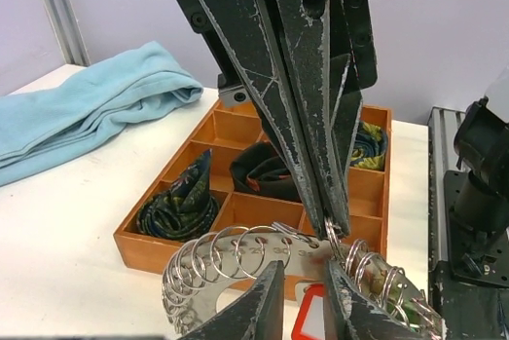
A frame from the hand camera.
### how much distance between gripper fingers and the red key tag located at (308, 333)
roughly 1.5 inches

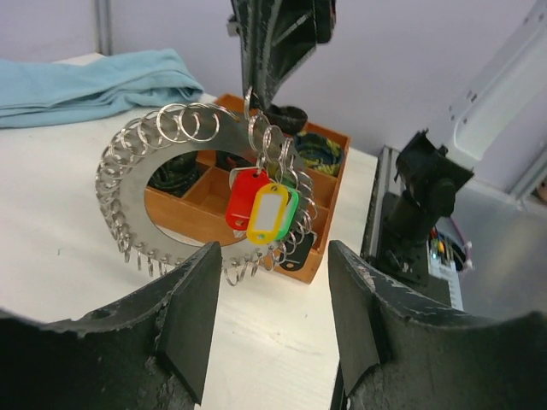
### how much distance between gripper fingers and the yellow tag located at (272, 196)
roughly 2.4 inches

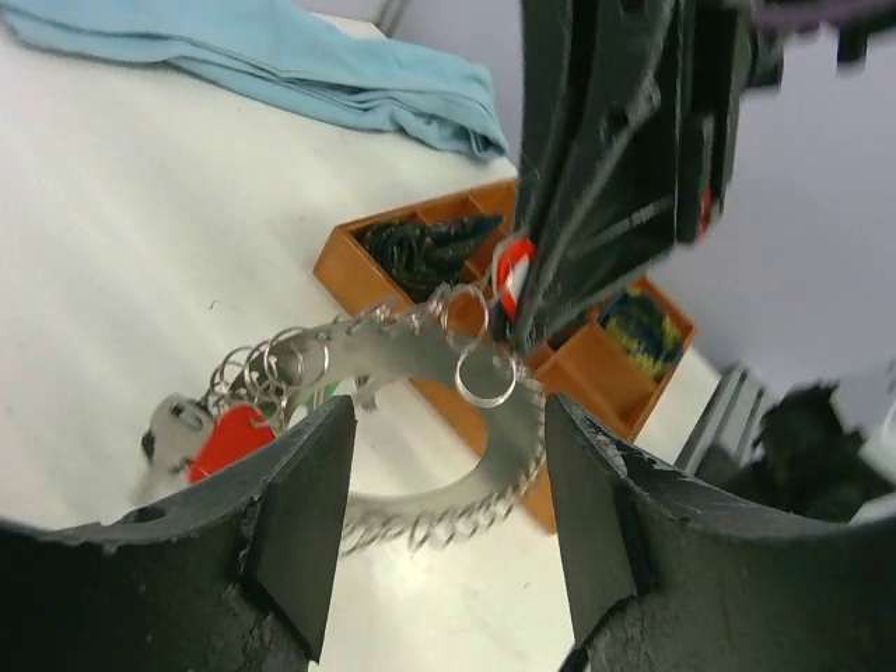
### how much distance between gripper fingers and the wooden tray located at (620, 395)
roughly 14.7 inches

